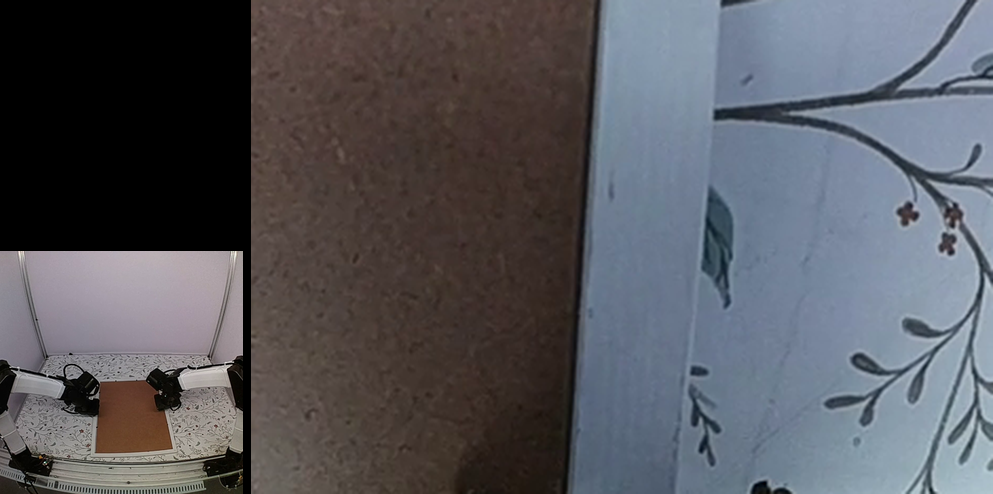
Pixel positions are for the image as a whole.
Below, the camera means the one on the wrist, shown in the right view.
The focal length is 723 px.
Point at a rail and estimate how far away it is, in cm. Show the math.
Position in the image: (651, 142)
Endpoints: (590, 159), (708, 167)
Apparent size = sqrt((708 - 590)^2 + (167 - 159)^2) = 118 px
Physical size: about 1.6 cm
Distance = focal length * physical size / apparent size = 723 * 1.6 / 118 = 9.8 cm
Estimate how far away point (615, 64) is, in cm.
9.2
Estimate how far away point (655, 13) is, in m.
0.093
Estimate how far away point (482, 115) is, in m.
0.092
